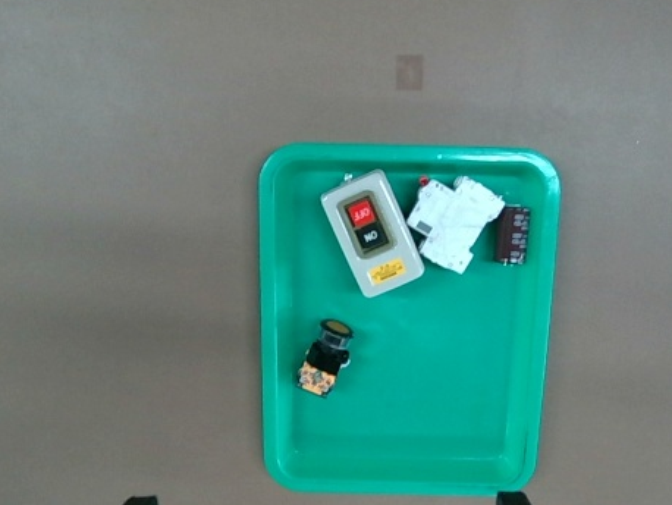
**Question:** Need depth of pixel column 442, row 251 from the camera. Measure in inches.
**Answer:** about 19.5 inches

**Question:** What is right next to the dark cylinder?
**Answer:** The white breaker-like module

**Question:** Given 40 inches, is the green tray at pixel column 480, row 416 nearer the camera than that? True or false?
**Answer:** true

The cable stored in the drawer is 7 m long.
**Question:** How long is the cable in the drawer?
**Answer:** The cable in the drawer is 7 m long.

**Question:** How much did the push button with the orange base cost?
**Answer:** I can't tell its price from the photo.

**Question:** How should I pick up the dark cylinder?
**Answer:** Grip it gently around its sides and avoid touching any metal terminals, as it may be a capacitor holding a charge.

